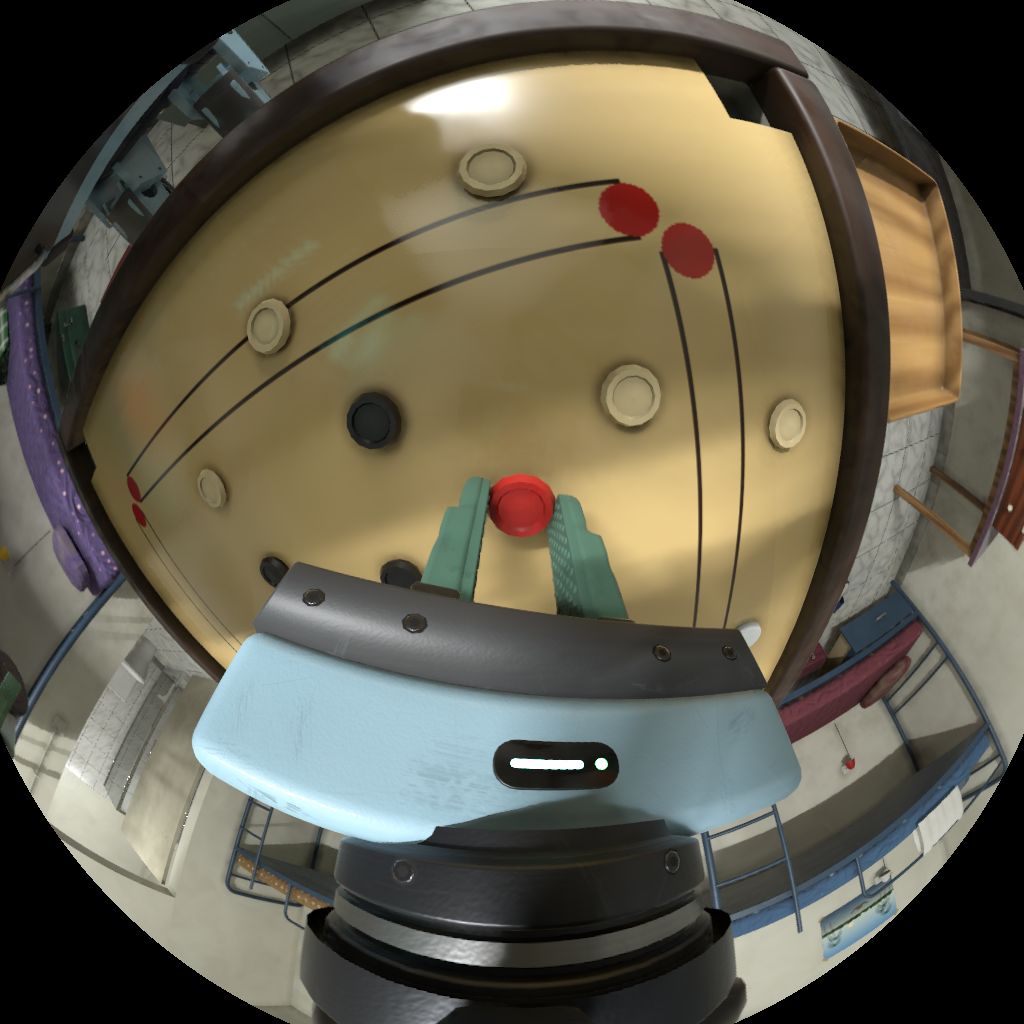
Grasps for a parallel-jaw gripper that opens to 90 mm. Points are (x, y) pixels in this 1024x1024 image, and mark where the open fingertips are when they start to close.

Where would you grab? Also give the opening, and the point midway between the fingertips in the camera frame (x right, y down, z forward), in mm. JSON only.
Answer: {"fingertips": [[600, 437], [655, 349]], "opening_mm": 53, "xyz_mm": [57, -58, 150]}

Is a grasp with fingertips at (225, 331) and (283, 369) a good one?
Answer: No

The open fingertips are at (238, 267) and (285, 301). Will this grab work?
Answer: No

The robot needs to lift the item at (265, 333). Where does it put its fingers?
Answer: [[273, 372], [275, 280]]

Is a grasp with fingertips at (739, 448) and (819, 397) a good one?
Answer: Yes

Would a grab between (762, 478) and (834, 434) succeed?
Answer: No

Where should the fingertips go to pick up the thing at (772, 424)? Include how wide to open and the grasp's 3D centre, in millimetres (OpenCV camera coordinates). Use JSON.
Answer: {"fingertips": [[768, 461], [796, 383]], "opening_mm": 53, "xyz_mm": [163, -54, 151]}

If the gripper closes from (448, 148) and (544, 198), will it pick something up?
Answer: Yes

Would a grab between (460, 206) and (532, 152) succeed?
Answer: Yes

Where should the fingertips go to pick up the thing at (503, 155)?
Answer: [[438, 213], [545, 142]]

